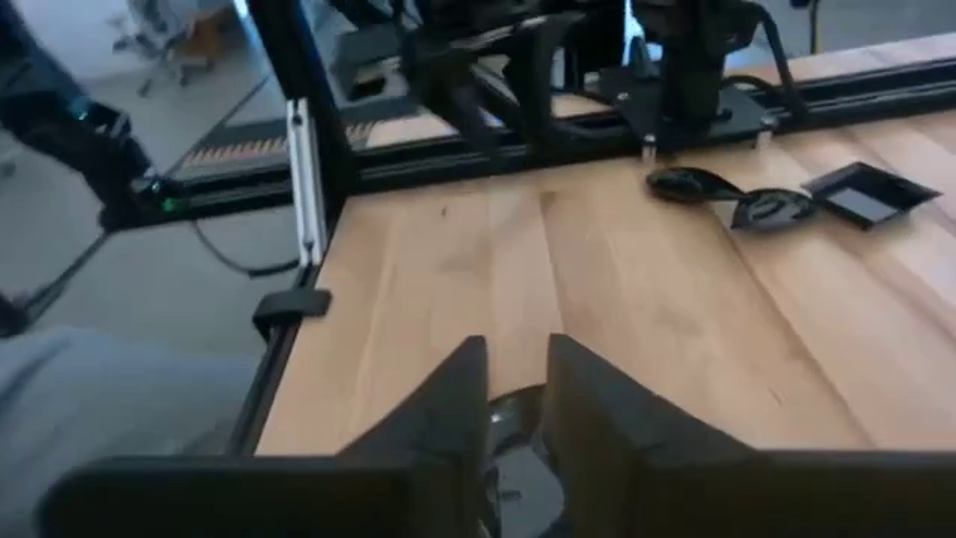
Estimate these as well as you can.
**How far is it from the fingertips to the small glossy black square plate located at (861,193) (m)?**
0.393

